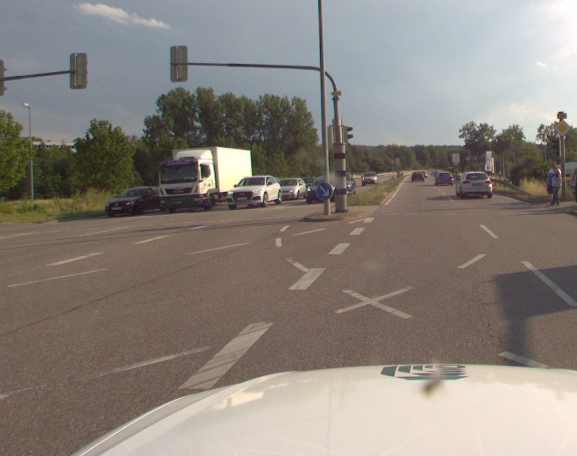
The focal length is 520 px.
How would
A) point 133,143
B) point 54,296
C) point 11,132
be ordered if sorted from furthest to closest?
point 133,143, point 11,132, point 54,296

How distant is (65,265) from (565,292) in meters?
8.93

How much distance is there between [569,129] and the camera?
68.3ft

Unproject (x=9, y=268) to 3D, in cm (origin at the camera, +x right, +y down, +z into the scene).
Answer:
(-495, 65, 1142)

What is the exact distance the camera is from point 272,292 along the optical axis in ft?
23.1

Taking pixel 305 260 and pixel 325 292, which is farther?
pixel 305 260

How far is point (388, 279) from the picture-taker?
7.31m

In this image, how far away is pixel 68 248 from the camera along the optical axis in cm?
1425

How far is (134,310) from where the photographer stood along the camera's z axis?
6.55m

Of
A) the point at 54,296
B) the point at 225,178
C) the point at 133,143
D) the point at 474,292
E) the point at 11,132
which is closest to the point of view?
the point at 474,292

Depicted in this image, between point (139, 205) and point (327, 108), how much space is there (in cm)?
1596

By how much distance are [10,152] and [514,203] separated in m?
40.9

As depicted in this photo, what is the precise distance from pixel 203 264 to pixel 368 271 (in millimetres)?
2898

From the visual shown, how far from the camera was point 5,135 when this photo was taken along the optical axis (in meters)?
48.1

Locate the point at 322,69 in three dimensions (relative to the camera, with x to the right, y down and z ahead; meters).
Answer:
(1.19, -5.15, 16.82)

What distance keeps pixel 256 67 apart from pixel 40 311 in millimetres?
14279

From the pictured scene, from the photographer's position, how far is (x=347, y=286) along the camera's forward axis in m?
7.05

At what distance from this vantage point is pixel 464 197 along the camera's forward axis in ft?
88.9

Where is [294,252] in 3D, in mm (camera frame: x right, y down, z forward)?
(210, 448, 10263)

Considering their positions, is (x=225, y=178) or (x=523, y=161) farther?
(x=523, y=161)

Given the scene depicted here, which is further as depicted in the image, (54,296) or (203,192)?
(203,192)

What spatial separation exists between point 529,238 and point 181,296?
7.50 meters

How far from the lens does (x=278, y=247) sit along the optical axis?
439 inches
